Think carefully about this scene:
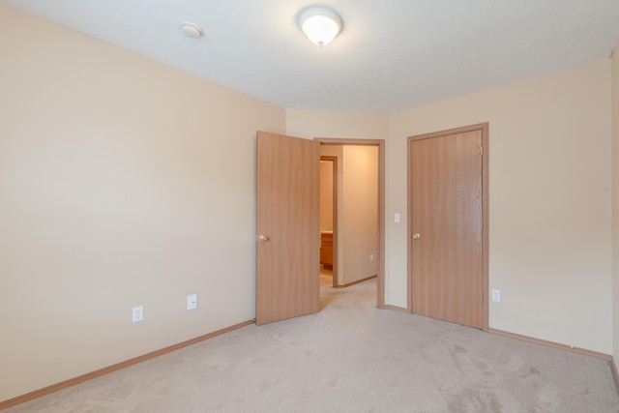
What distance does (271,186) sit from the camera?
3121mm

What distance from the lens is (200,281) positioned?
2.70m

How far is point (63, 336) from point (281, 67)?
2.47m

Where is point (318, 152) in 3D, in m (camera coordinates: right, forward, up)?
(0.11, 3.47, 0.62)

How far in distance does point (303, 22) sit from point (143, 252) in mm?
1993

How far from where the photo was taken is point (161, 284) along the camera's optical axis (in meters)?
2.44

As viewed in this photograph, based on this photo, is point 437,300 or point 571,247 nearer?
point 571,247

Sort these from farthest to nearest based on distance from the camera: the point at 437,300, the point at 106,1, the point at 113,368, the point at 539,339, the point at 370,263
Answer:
the point at 370,263, the point at 437,300, the point at 539,339, the point at 113,368, the point at 106,1

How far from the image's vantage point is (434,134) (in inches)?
129

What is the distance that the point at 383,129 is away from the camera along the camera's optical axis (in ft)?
11.9

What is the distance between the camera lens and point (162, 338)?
2.45 meters

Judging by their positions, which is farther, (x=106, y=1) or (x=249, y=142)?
(x=249, y=142)

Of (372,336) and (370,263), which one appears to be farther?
(370,263)

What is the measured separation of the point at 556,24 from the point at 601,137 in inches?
42.2

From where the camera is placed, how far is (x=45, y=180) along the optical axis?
1.89 m

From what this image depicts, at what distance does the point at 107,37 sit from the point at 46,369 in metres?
2.22

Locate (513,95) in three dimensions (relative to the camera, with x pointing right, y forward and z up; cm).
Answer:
(187, 276, 102)

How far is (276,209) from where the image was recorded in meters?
3.16

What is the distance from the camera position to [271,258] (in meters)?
3.12

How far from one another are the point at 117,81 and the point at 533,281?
3.76 m

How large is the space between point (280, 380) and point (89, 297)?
1426 millimetres

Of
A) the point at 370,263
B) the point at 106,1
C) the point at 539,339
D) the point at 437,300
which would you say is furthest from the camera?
the point at 370,263

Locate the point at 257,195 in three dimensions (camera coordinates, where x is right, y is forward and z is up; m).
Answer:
(-0.53, 3.06, 0.11)
